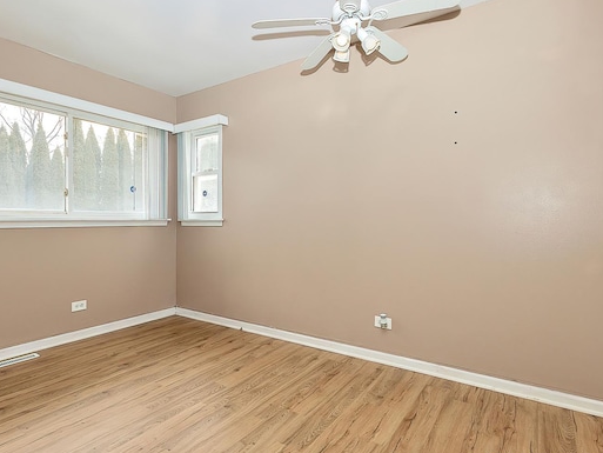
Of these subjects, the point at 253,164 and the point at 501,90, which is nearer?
the point at 501,90

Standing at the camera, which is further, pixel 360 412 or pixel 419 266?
pixel 419 266

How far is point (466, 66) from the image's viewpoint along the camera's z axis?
2640 millimetres

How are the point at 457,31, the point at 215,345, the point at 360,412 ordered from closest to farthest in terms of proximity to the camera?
the point at 360,412 < the point at 457,31 < the point at 215,345

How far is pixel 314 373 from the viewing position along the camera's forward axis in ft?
9.02

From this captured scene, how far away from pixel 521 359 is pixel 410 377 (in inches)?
29.4

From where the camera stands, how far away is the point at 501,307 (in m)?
2.54

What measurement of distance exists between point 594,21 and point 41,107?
4272 mm

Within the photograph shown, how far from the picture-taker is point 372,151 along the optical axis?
119 inches

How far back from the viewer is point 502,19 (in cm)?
252

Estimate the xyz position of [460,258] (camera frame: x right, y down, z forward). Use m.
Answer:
(1.17, 0.24, 2.67)

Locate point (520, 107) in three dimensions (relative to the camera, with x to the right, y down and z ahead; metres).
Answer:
(1.47, -0.80, 2.47)

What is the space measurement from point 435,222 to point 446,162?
457 mm

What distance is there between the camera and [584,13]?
7.56 feet

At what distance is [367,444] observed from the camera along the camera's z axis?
190 centimetres

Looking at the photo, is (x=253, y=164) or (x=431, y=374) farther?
(x=253, y=164)

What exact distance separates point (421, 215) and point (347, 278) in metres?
0.83

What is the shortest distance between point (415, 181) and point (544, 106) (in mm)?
918

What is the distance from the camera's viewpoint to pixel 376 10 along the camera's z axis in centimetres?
184

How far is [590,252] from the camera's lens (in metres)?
2.30

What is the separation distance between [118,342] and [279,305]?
162cm

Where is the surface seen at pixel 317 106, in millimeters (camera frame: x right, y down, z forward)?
(145, -1119, 3291)

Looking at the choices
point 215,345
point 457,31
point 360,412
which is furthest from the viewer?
point 215,345
